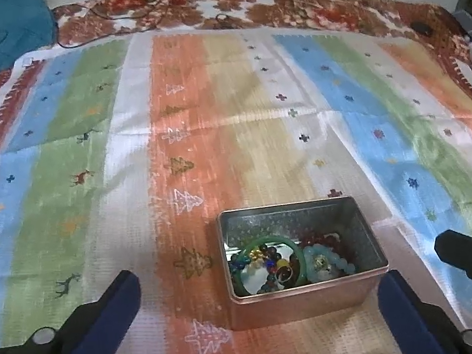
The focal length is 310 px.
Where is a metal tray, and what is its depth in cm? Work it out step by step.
Position in the image: (340, 216)
Endpoints: (296, 202), (312, 316)
Size in pixels = √((312 − 296)² + (316 − 202)²) = 115 px
Real size ≈ 11.0 cm
Distance from the camera = focal length × real size ÷ size in pixels = 310 × 11.0 ÷ 115 = 29.7 cm
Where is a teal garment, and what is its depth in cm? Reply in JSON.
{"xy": [22, 18], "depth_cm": 60.0}
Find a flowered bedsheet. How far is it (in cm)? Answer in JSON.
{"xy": [96, 160], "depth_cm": 38.8}
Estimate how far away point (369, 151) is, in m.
0.459
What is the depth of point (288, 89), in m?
0.550
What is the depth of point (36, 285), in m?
0.253
